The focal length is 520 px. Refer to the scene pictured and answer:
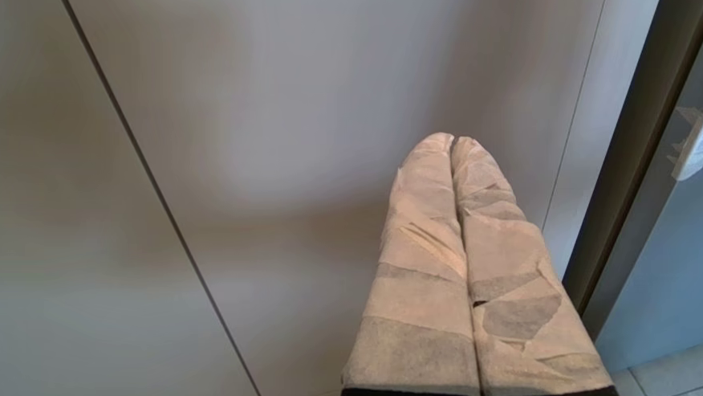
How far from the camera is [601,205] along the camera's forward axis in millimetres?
747

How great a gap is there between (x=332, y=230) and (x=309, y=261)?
0.189 feet

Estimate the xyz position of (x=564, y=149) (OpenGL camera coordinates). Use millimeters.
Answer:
(261, 60, -625)

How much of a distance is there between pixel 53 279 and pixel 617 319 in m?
0.782

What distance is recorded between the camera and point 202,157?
1.663 feet

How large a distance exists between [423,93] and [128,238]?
1.085 ft

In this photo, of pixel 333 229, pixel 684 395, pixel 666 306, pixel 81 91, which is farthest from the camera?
pixel 684 395

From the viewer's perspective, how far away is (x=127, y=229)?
547 mm

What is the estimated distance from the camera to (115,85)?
17.09 inches

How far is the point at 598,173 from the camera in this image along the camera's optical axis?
2.216 ft

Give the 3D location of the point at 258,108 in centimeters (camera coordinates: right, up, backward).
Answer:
(-8.3, 8.1, -48.2)

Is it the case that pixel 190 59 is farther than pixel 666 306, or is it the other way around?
pixel 666 306

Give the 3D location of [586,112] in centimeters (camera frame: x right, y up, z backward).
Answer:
(27.4, 10.0, -59.0)

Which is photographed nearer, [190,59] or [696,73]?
[190,59]

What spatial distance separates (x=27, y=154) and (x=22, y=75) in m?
0.077

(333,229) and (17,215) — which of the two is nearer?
(17,215)

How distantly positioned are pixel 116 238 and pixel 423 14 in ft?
1.217

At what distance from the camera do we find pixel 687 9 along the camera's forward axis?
1.660 ft

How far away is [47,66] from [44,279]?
0.256m

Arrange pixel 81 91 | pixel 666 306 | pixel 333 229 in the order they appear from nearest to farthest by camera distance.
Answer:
pixel 81 91, pixel 333 229, pixel 666 306

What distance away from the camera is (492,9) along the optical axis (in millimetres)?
461

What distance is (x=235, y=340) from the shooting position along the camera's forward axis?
744 mm

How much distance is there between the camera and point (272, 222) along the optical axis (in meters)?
0.592
